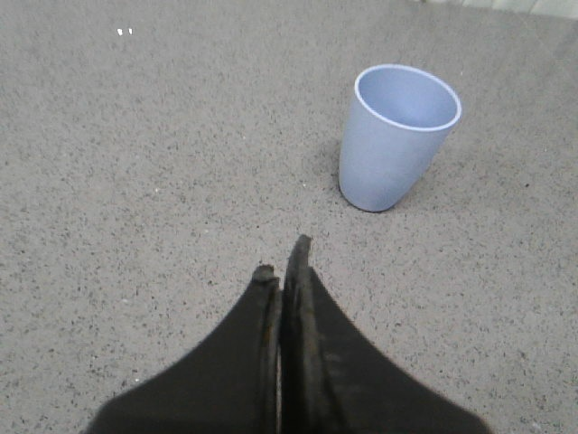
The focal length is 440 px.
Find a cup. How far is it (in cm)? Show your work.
Location: (404, 110)
Edge pixels: (344, 195), (425, 71)
Apparent span = √((425 − 344)² + (195 − 71)²) = 148 px
Actual span ≈ 11.8 cm
Depth = focal length × actual span ÷ apparent span = 440 × 11.8 ÷ 148 = 35.1 cm
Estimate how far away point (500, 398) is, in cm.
29.3
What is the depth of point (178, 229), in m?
0.346
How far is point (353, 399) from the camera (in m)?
0.064
